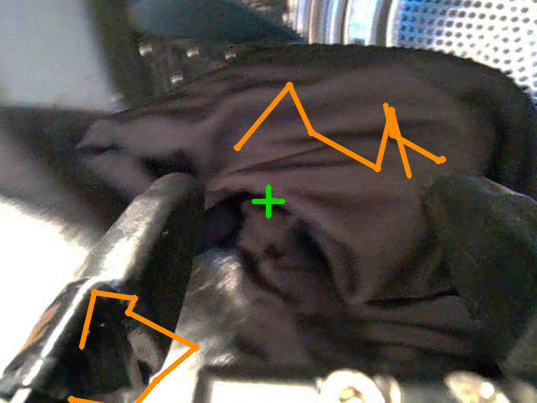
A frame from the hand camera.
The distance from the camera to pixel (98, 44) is 10 in.
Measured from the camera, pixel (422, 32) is 20 in away.
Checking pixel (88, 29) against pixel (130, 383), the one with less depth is pixel (130, 383).
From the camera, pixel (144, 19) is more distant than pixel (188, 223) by 9 in.
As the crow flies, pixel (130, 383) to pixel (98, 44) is 10 in.
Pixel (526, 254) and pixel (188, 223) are 3 in apart.
